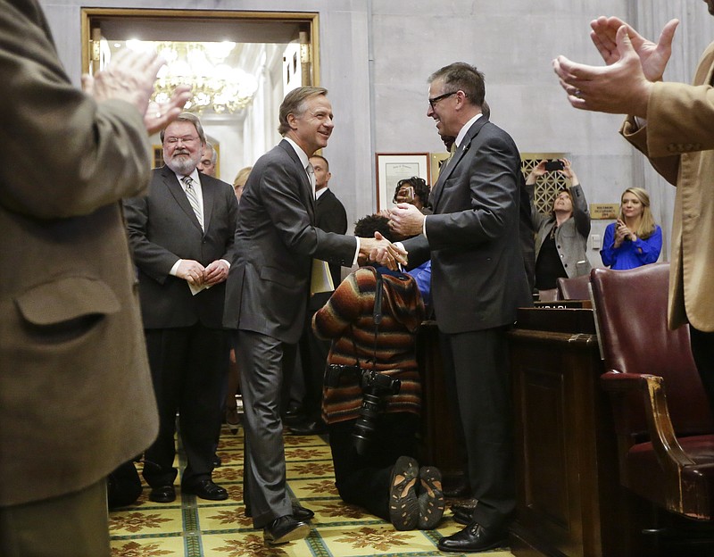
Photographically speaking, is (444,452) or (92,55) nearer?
(444,452)

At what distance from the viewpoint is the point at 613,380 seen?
2.63 metres

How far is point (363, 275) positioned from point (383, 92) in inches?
135

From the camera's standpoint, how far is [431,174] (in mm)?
6926

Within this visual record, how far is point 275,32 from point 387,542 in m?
4.89

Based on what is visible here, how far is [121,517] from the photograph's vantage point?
3.97 m

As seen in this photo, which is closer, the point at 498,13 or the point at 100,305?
the point at 100,305

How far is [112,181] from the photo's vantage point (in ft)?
4.24

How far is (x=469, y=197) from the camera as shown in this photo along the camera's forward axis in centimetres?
359

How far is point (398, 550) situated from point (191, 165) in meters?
2.24

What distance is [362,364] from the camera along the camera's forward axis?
3.90m

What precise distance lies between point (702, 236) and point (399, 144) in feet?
17.2

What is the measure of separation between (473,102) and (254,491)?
193 centimetres

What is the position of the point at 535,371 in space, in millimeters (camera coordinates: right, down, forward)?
(681, 355, 3188)

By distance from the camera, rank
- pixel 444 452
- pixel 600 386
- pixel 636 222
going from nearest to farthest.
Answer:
pixel 600 386
pixel 444 452
pixel 636 222

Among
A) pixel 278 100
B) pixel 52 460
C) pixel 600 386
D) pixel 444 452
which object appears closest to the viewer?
pixel 52 460

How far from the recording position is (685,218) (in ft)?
6.01

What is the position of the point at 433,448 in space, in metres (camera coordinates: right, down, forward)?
(0.39, 0.88, 4.33)

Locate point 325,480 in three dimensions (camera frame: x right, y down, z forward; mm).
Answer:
(-176, 1126, 4664)

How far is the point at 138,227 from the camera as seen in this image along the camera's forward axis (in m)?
4.28

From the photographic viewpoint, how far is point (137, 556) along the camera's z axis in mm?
3334

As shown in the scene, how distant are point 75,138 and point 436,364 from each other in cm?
329

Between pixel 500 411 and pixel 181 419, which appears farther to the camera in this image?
pixel 181 419
